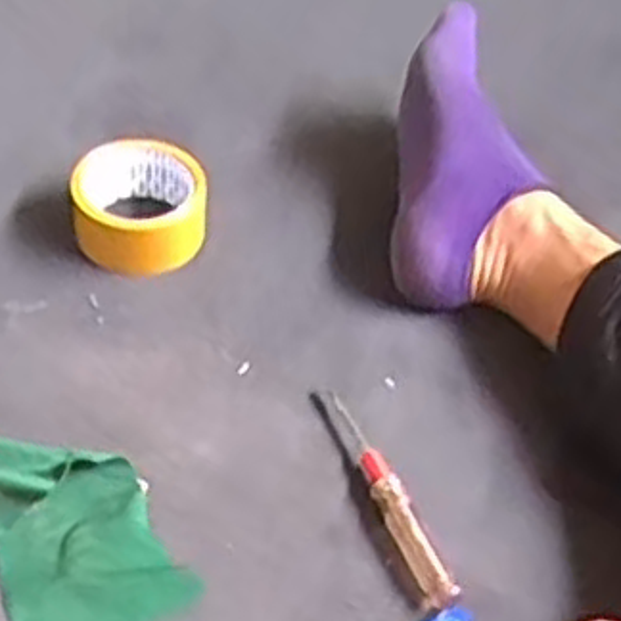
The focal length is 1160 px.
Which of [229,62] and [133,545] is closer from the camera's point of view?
[133,545]

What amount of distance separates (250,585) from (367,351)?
0.190 metres

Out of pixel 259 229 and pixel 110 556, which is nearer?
pixel 110 556

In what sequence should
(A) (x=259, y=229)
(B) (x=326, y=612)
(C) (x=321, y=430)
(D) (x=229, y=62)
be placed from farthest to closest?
(D) (x=229, y=62) > (A) (x=259, y=229) > (C) (x=321, y=430) > (B) (x=326, y=612)

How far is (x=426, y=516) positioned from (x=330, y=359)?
127 millimetres

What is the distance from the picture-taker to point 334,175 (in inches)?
35.80

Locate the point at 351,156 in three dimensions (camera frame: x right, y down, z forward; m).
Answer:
(0.032, -0.120, 0.918)

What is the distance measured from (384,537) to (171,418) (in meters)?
0.154

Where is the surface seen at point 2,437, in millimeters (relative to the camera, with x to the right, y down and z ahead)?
(-190, 79, 709)

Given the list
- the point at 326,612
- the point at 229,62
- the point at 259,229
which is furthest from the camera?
the point at 229,62

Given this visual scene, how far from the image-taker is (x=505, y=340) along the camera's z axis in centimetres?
77.8

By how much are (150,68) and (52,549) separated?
1.480ft

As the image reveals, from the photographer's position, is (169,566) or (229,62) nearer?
(169,566)

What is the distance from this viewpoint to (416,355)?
0.780m

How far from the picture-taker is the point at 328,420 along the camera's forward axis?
29.03 inches

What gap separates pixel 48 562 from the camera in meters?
0.656

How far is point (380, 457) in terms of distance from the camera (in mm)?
703

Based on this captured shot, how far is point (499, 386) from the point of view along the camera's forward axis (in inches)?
29.62

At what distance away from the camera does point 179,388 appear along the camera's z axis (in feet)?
2.463

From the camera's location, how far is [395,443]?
736 millimetres

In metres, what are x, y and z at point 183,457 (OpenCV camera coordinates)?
(-0.079, 0.091, 0.714)

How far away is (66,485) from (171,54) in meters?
0.426
